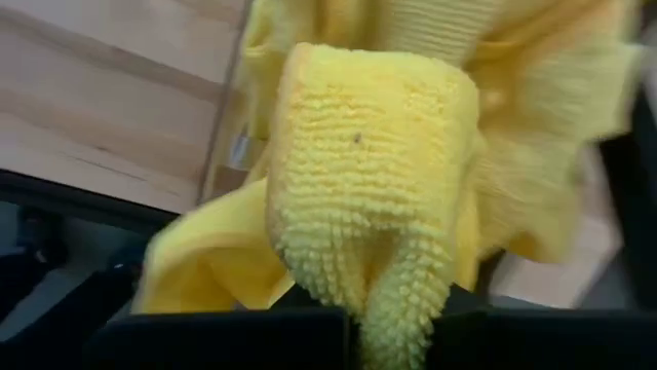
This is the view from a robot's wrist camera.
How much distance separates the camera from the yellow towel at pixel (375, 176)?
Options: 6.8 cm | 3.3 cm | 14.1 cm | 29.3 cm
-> 6.8 cm
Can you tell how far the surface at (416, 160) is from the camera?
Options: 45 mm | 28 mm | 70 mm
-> 70 mm
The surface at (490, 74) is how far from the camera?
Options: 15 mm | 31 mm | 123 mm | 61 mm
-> 123 mm
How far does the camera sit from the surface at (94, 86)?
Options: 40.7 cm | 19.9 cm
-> 19.9 cm
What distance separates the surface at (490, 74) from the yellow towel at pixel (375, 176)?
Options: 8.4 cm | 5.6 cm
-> 8.4 cm
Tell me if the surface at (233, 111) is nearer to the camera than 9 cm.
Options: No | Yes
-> No
